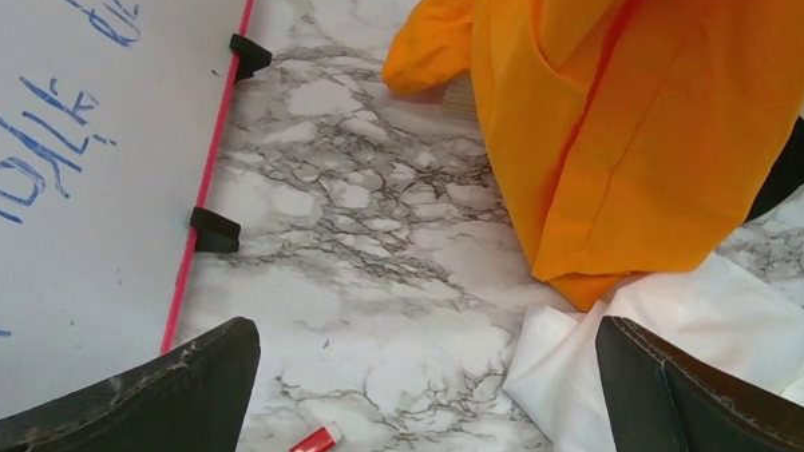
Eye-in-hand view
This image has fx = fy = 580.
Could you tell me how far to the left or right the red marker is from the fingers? left: 7.0 cm
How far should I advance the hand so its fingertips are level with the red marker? about 5.4 cm
